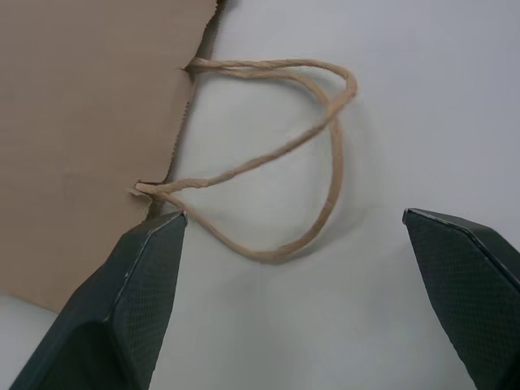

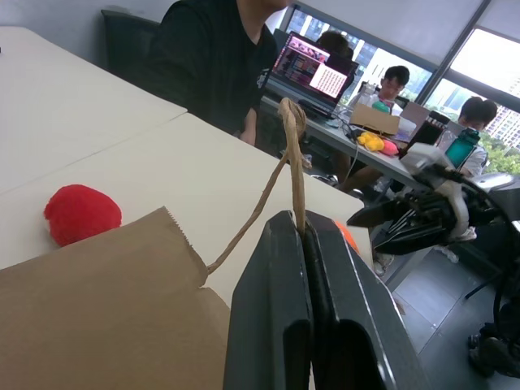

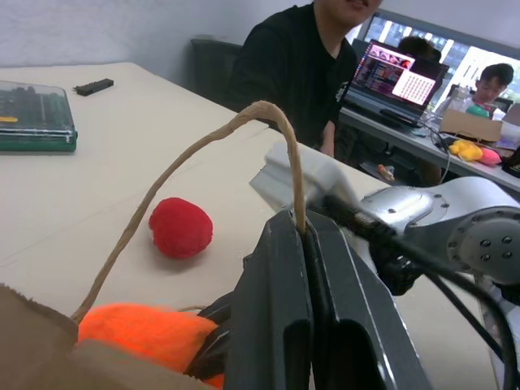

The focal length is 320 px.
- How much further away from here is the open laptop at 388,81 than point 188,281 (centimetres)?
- 108.0 centimeters
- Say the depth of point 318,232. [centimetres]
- 7.6 centimeters
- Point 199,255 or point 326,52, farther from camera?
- point 326,52
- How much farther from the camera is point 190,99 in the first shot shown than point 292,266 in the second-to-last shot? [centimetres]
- 7.7 centimeters
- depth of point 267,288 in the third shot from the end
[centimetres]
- 11.7 centimeters
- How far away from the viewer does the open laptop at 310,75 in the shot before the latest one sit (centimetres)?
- 146.0 centimeters
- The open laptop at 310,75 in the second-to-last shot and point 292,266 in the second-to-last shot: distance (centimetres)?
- 152.5 centimeters
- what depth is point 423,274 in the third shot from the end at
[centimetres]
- 9.2 centimeters
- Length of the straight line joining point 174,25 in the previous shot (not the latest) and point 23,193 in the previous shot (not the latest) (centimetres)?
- 65.9 centimeters
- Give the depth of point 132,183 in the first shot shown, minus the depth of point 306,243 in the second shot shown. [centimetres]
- 5.8 centimeters
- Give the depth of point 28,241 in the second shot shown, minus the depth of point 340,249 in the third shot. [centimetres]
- 23.2 centimeters
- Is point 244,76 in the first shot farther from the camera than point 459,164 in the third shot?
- no
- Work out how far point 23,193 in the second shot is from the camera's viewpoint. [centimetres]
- 35.1 centimeters
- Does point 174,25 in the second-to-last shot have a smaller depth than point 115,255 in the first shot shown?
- no
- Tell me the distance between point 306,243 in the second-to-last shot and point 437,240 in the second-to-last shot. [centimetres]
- 31.0 centimeters
